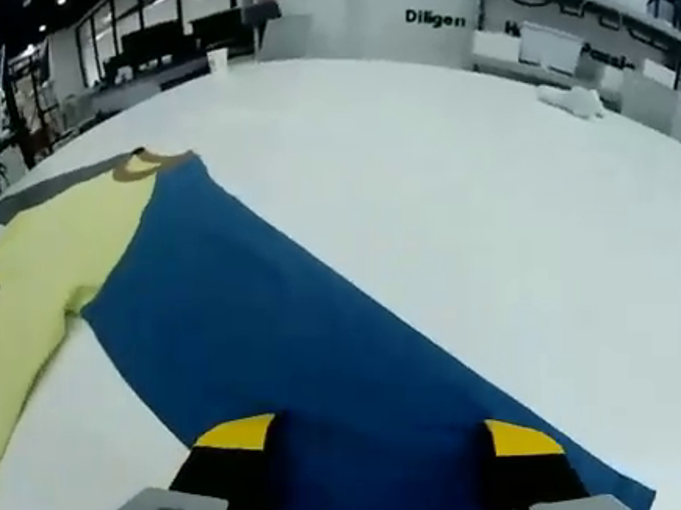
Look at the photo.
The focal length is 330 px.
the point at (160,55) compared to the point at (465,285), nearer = the point at (465,285)
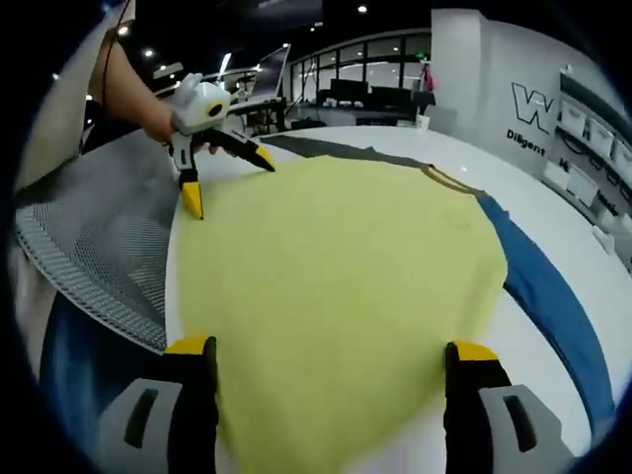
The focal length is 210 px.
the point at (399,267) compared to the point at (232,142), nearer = the point at (399,267)
